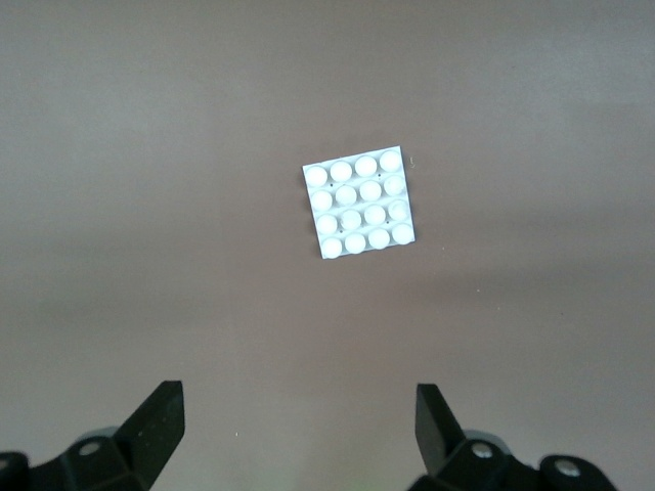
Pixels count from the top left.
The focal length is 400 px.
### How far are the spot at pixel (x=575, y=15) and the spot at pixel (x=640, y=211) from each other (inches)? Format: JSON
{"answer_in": 10.3}

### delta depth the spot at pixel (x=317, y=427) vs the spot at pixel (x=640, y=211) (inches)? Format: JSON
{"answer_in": 3.3}

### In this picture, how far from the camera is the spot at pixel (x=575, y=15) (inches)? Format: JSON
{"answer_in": 18.5}

